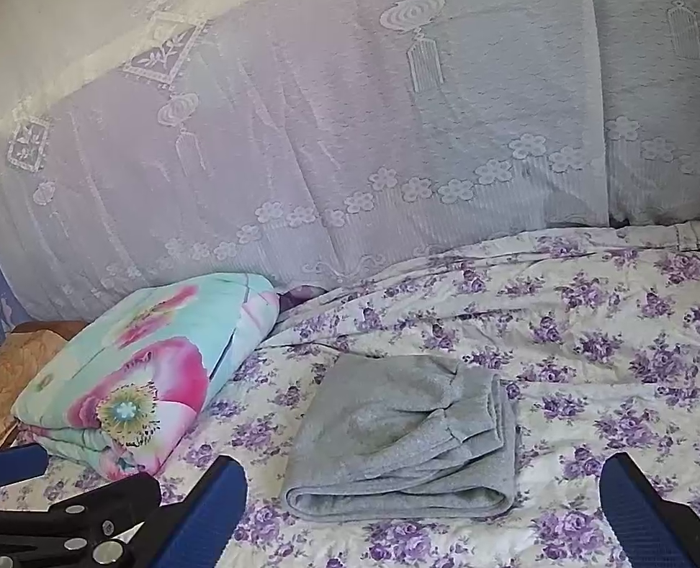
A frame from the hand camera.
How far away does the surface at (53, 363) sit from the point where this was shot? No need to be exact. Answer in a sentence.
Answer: It's 73 cm away.
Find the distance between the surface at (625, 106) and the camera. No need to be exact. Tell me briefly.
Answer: About 49 cm.
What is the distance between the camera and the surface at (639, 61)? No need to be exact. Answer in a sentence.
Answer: It's about 46 cm away.
